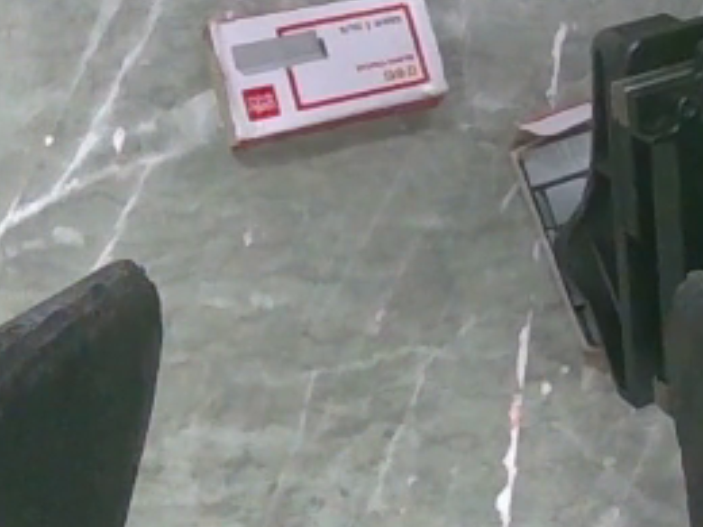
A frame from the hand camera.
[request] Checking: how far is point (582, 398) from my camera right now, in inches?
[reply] 14.9 inches
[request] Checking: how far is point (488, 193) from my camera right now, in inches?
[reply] 15.0 inches
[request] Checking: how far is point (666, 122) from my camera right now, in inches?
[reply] 9.6 inches
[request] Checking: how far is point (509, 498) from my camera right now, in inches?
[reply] 14.6 inches
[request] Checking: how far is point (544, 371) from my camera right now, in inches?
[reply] 14.9 inches
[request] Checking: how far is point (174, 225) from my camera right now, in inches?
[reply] 14.2 inches
